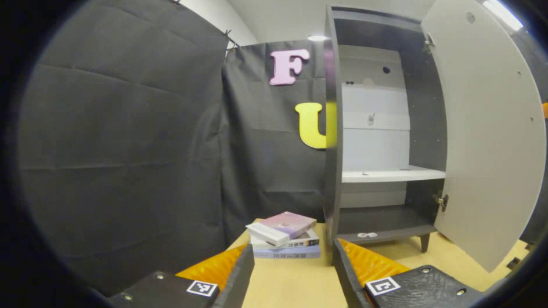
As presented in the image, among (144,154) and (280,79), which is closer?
(144,154)

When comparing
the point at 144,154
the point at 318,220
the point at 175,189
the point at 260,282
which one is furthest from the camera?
the point at 318,220

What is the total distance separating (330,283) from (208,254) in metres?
0.828

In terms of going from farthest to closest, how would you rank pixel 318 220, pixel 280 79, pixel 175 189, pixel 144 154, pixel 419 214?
1. pixel 280 79
2. pixel 318 220
3. pixel 175 189
4. pixel 144 154
5. pixel 419 214

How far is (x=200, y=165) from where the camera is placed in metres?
0.999

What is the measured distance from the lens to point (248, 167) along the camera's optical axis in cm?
112.2

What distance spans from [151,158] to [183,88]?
460mm

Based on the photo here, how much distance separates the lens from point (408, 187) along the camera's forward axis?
63.4 cm

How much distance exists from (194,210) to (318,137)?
0.860 m

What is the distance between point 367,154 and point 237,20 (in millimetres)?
2736

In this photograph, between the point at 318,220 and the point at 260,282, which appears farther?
the point at 318,220

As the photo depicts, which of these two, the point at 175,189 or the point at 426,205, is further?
the point at 175,189

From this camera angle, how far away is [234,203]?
3.762ft

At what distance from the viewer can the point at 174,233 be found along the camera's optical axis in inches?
29.88

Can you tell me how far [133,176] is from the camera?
1.970 ft

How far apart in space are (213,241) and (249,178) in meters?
0.519

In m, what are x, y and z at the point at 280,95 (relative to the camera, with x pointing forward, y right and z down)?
(1.157, 0.036, -0.430)

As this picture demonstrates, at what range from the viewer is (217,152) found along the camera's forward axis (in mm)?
1127

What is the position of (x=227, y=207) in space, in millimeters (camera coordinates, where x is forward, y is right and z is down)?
(1140, -304, 397)

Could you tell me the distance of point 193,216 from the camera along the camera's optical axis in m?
0.900

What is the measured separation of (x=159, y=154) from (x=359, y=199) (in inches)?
35.60

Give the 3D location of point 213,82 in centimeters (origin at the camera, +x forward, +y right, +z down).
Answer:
(113.0, -41.9, -55.0)

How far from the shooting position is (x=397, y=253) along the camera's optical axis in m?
0.461
